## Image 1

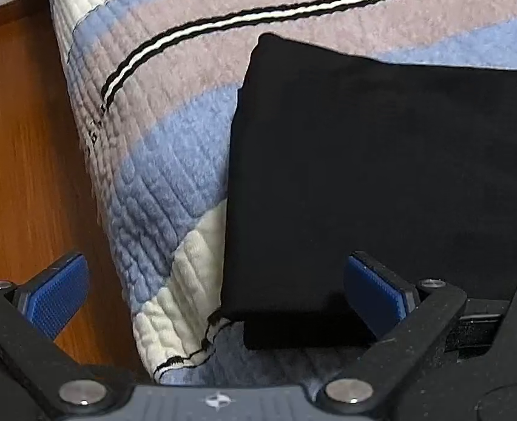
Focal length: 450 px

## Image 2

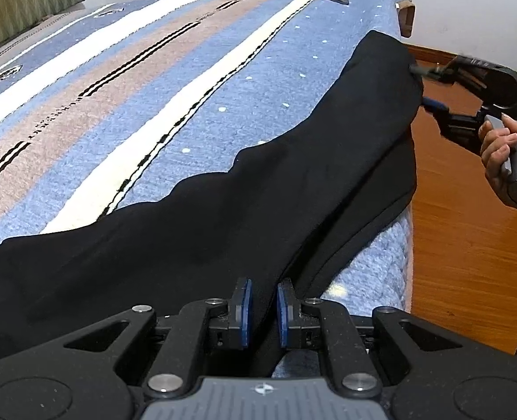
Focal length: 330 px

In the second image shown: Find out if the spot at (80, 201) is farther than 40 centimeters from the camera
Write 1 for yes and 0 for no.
0
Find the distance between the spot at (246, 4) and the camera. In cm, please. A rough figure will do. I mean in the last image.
I'd say 86 centimeters.
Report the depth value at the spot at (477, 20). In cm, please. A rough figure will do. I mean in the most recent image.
The spot at (477, 20) sits about 136 centimeters away.
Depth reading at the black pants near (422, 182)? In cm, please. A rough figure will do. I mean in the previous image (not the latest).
The depth is 23 centimeters.
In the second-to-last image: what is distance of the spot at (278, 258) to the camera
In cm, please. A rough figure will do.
About 19 centimeters from the camera.
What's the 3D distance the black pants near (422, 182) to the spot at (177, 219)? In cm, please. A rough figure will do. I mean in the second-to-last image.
Around 15 centimeters, point to point.
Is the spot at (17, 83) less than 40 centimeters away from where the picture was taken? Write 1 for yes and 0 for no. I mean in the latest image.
0
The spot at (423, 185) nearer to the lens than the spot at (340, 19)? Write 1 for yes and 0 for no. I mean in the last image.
0
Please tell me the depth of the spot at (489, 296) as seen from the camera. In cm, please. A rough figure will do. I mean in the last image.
Its depth is about 71 centimeters.
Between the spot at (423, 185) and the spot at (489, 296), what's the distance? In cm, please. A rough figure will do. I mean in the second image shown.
Close to 45 centimeters.
